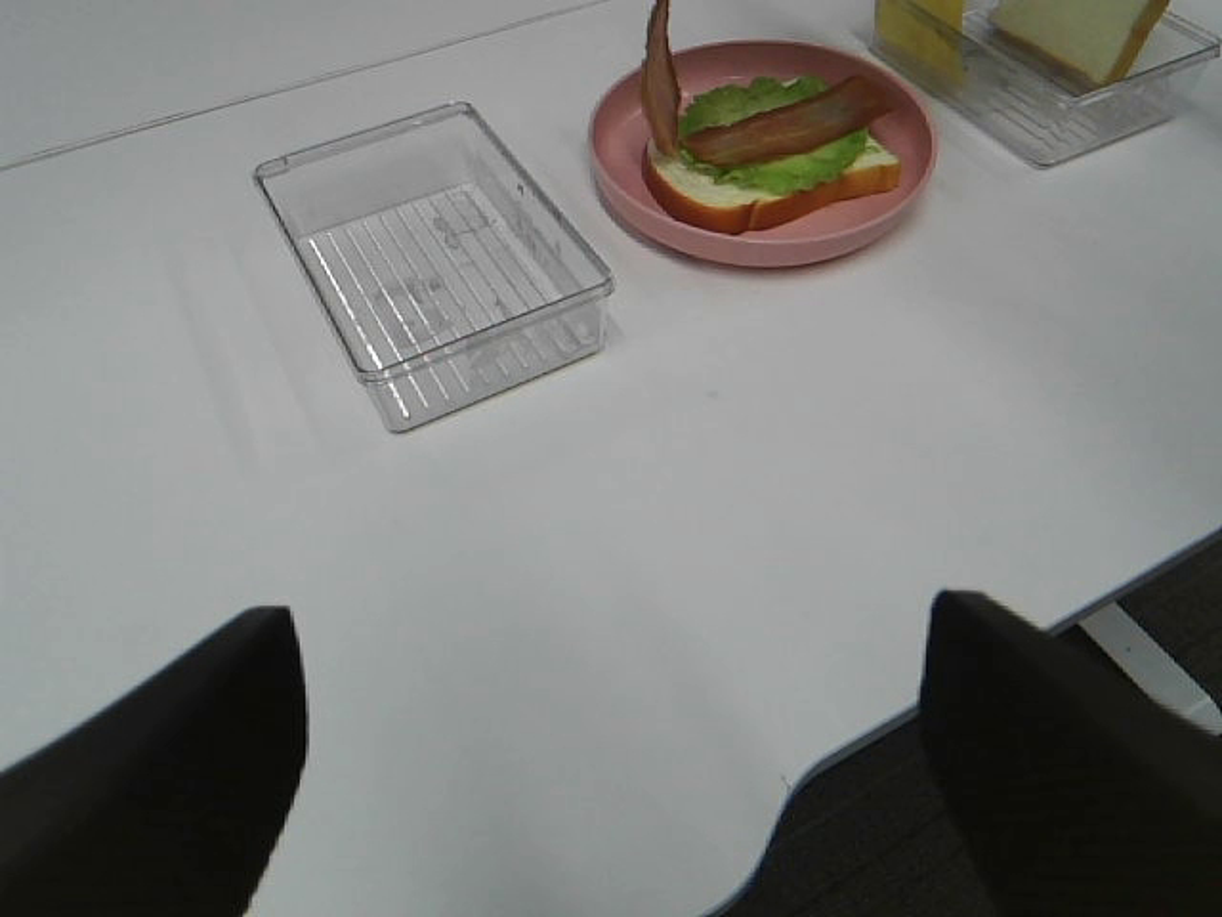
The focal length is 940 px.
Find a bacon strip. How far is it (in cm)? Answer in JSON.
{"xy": [842, 109], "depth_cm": 56.6}
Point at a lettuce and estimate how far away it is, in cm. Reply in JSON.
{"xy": [718, 106], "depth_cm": 59.7}
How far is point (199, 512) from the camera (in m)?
0.437
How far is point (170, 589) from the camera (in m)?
0.412
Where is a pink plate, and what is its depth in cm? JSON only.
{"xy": [842, 228], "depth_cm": 54.9}
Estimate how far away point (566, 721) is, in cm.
36.8
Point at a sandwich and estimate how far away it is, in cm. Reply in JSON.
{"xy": [757, 153], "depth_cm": 55.2}
